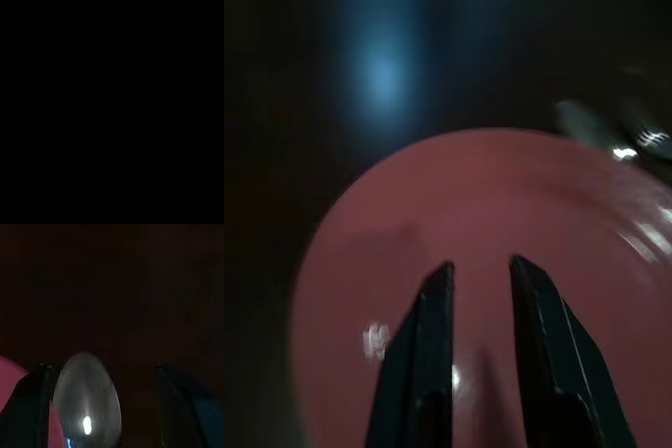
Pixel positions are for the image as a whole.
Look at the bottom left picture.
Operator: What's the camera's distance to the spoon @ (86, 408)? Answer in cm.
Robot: The depth is 23.6 cm.
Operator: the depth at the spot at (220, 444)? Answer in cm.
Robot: That's 7.6 cm.
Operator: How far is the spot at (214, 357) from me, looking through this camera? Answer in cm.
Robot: About 27.2 cm.
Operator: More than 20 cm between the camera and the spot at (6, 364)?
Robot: Yes
